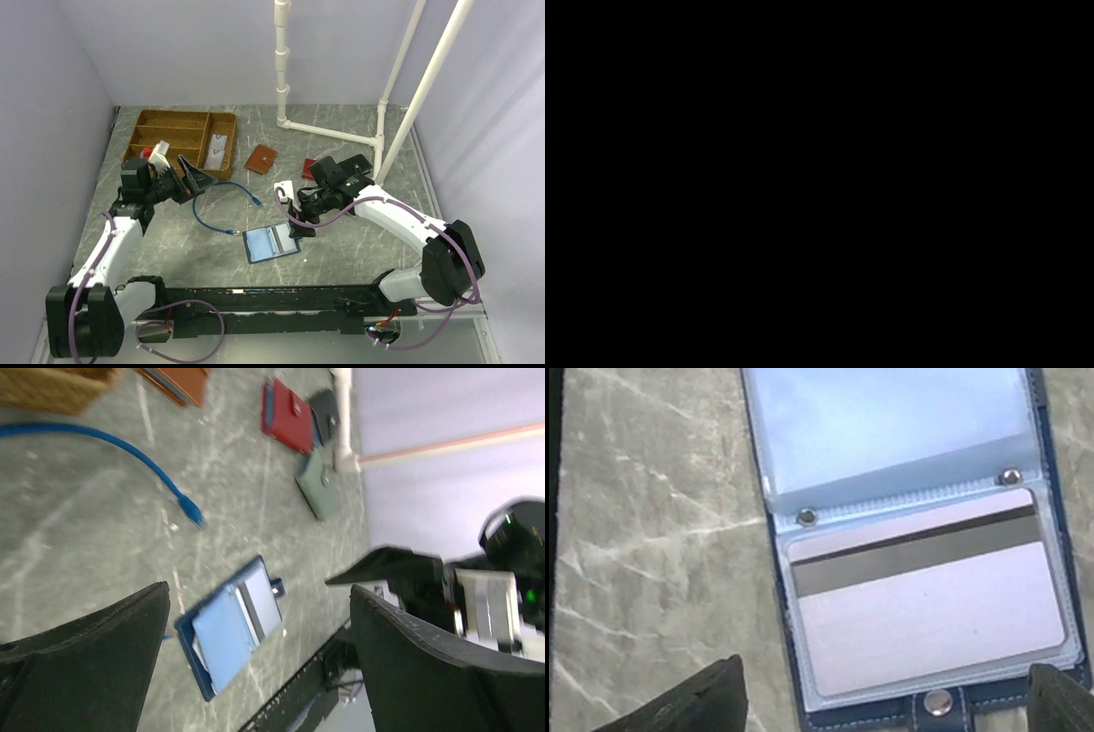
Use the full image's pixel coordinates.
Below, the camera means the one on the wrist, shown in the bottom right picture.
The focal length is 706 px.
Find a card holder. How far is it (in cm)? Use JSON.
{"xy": [907, 482], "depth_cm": 23.7}
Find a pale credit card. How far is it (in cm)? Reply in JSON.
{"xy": [922, 596], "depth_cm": 23.9}
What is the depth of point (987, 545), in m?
0.237
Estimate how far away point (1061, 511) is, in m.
0.245
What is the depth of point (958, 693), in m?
0.237
